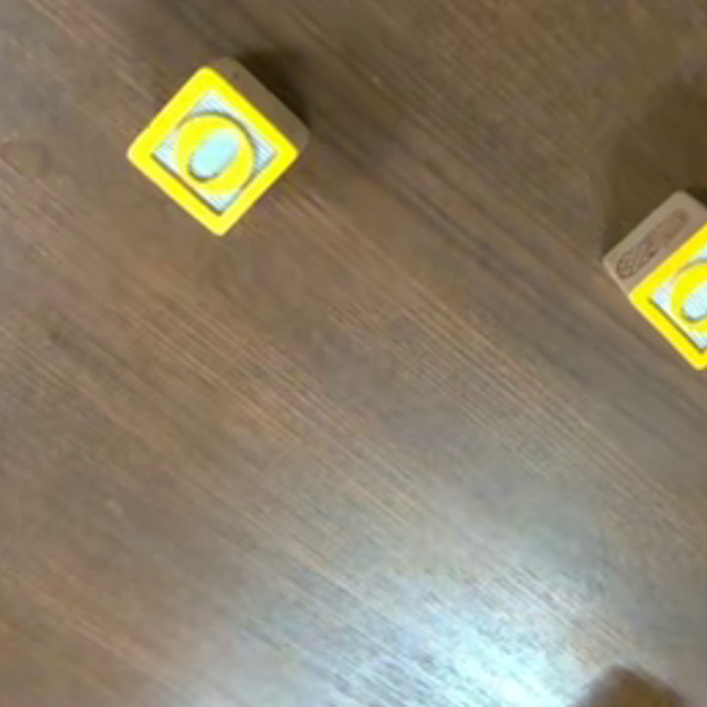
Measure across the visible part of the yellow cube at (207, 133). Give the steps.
Real size ≈ 3.0 cm
Edge pixels: (171, 100), (266, 187)
Size in the image = √((266 - 171)² + (187 - 100)²) = 129 px
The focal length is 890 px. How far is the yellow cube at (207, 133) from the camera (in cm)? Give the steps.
Distance from the camera = focal length × real size / size in the image = 890 × 3.0 / 129 = 20.7 cm
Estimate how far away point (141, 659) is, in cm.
29.6
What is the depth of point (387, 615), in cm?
29.1
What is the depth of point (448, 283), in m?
0.255
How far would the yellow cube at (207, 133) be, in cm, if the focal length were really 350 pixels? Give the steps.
Distance from the camera = focal length × real size / size in the image = 350 × 3.0 / 129 = 8.1 cm
